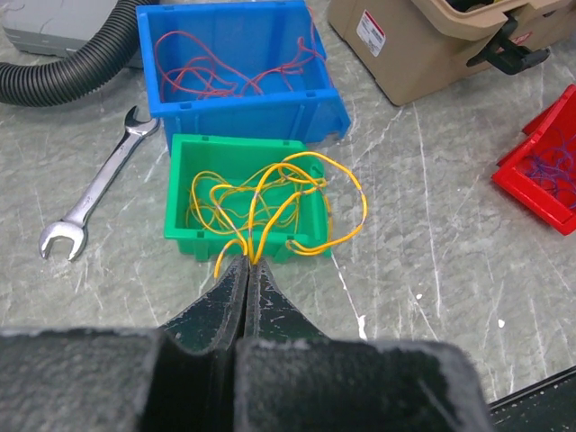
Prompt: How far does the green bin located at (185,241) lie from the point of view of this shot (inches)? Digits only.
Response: 15.9

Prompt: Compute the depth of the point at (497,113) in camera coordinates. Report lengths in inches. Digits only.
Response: 24.6

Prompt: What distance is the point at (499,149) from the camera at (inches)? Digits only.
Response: 23.4

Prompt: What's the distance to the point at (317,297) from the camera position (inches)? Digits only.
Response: 17.8

